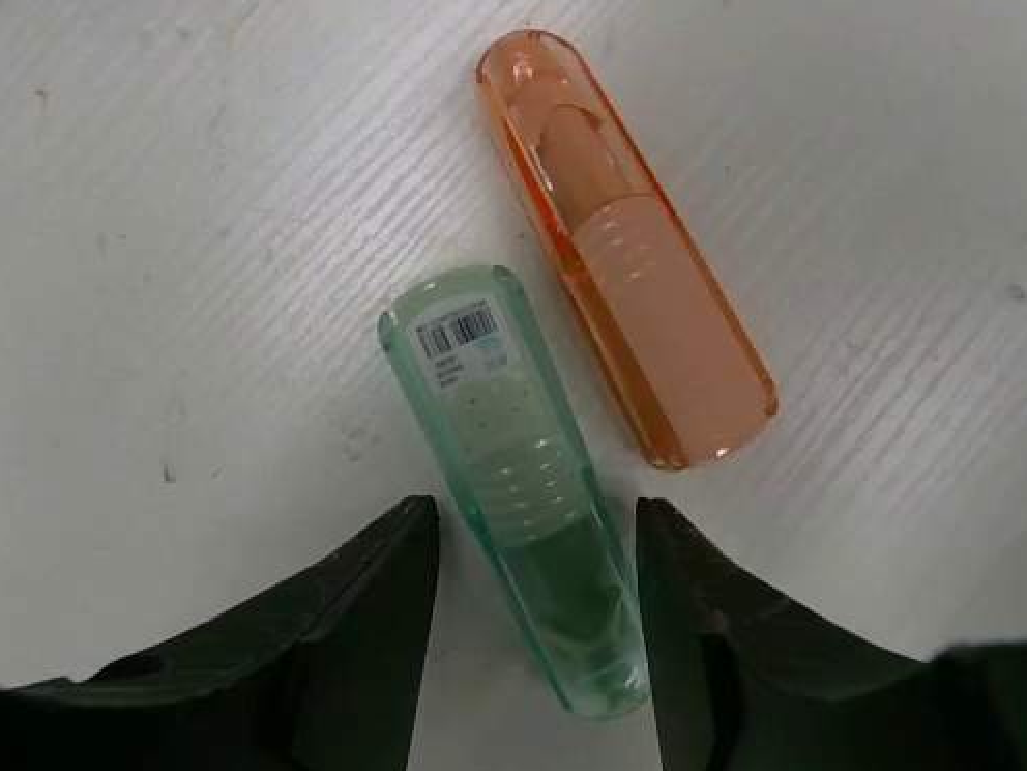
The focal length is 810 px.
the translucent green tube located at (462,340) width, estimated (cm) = 2.4
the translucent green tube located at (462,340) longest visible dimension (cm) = 8.6
